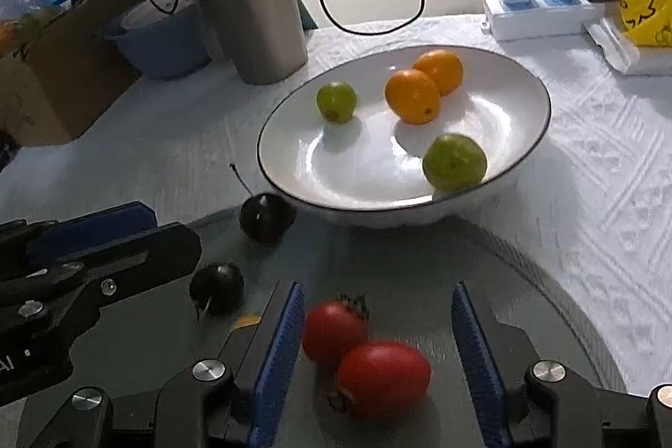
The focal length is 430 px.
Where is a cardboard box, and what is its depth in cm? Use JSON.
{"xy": [54, 86], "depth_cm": 36.3}
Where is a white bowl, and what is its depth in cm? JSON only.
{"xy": [357, 173], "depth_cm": 25.1}
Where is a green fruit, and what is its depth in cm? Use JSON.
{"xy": [453, 164], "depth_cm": 20.4}
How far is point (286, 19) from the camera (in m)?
0.361
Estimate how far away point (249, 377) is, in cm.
7.6
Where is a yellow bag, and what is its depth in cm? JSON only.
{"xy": [661, 12], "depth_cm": 23.9}
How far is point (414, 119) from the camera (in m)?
0.268
